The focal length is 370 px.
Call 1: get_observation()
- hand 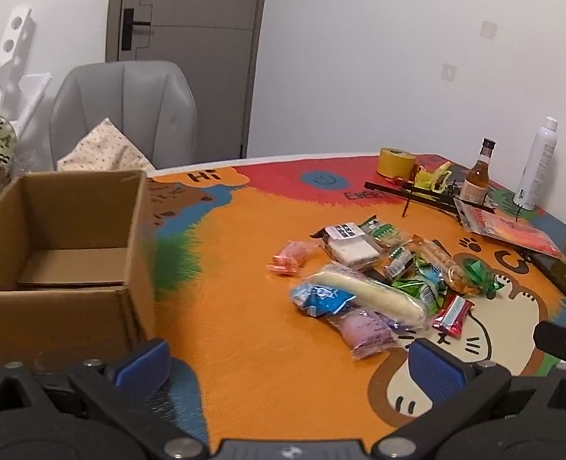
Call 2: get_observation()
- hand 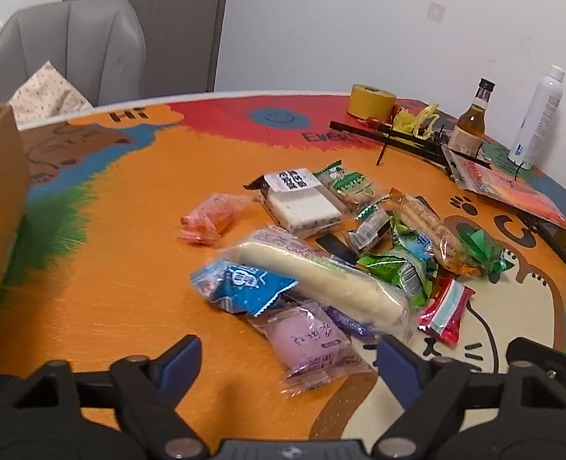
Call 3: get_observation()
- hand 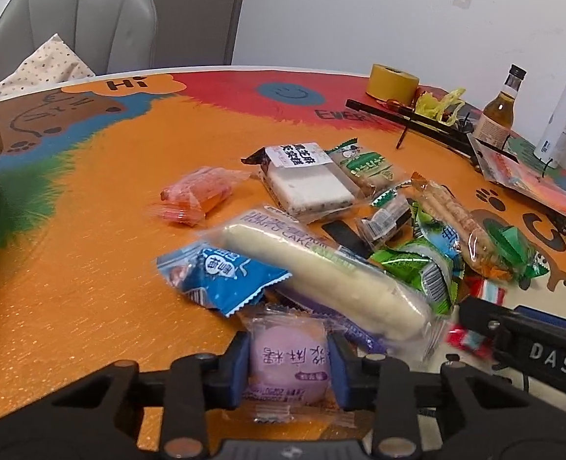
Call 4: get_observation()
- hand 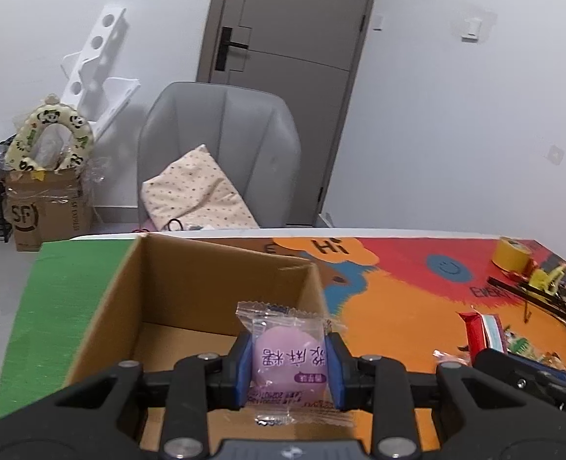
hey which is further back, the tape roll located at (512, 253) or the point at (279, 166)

The point at (279, 166)

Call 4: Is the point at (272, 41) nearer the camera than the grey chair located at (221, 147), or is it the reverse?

The grey chair located at (221, 147)

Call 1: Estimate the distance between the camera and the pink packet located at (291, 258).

403 mm

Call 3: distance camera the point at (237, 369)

111 mm

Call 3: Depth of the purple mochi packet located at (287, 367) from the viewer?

131 mm

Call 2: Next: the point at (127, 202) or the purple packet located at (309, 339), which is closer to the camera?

The purple packet located at (309, 339)

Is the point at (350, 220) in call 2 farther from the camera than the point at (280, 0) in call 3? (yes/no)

No

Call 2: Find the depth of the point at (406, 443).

58 mm

